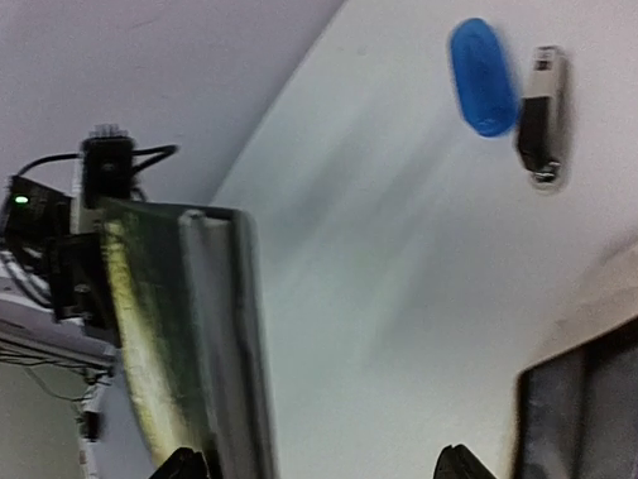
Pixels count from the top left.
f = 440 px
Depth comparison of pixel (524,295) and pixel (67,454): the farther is pixel (67,454).
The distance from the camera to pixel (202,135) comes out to 76.4cm.
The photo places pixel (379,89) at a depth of 57.5cm.
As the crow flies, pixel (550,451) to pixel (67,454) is 186.3cm.
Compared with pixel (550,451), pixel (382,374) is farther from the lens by 15.8cm.
